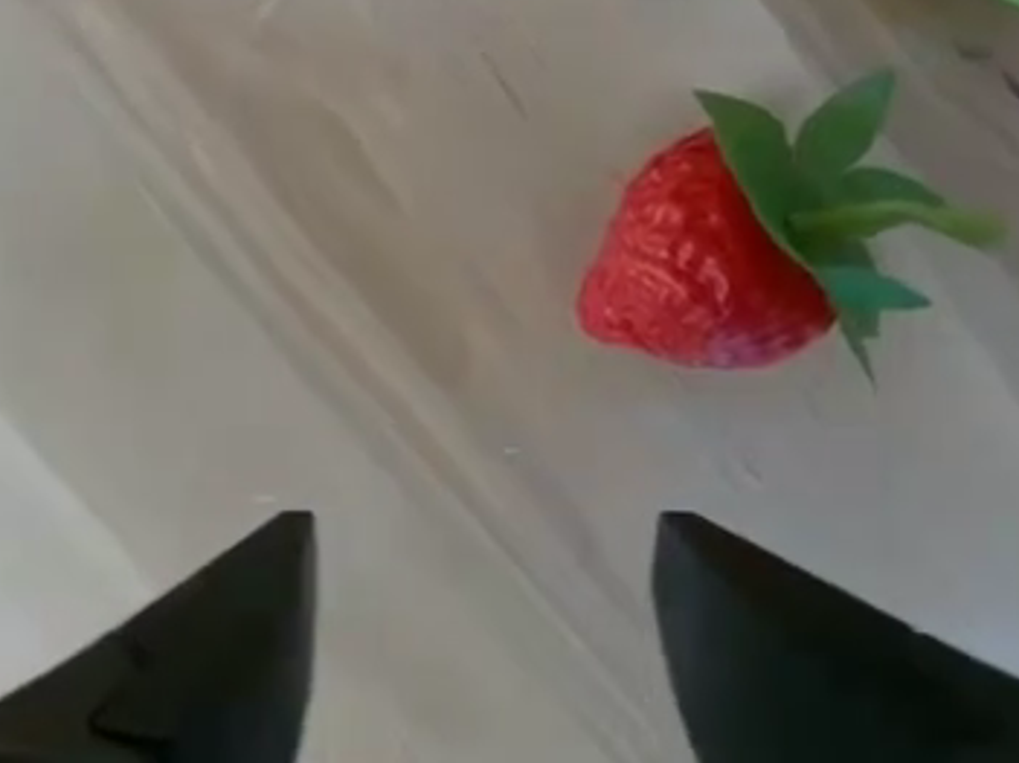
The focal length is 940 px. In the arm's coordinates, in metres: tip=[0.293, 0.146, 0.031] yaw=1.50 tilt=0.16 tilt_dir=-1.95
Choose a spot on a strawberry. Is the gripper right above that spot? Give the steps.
Strawberry: at (735, 245)
Where the gripper would land: (527, 426)
Error right in the image ≈ 0.026 m
Error up in the image ≈ 0.034 m
Image right, in the arm's axes = (cos(yaw), sin(yaw)) = (cos(1.50), sin(1.50)) = (0.071, 0.997)
Image up, in the arm's axes = (-sin(yaw), cos(yaw)) = (-0.997, 0.071)
Move = error right · image right + error up · image up = 0.026 · (0.071, 0.997) + 0.034 · (-0.997, 0.071) = (-0.032, 0.028) m
New position = tip + move = (0.293, 0.146) + (-0.032, 0.028) = (0.261, 0.174) m
Distance to move = √((-0.032)² + 0.028²) = 0.043 m
Lined up (within 0.02 m)? 0.043 ≥ 0.02, so no
